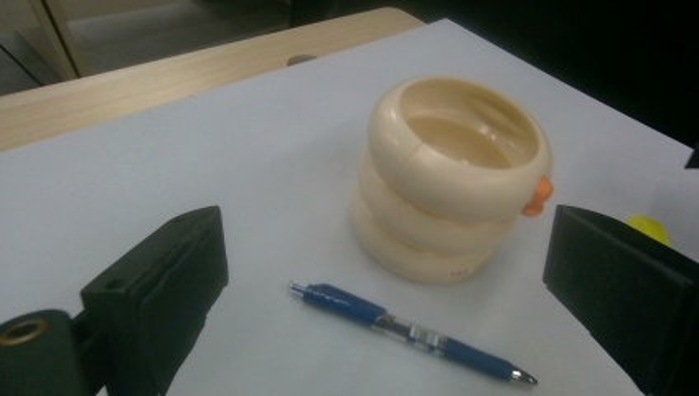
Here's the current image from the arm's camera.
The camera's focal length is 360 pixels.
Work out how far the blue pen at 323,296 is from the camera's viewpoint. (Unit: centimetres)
Approximately 20.9 cm
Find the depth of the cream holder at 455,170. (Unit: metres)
Approximately 0.166 m
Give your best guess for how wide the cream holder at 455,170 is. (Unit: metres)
Approximately 0.100 m
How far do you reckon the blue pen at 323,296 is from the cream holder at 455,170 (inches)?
Approximately 4.1 in
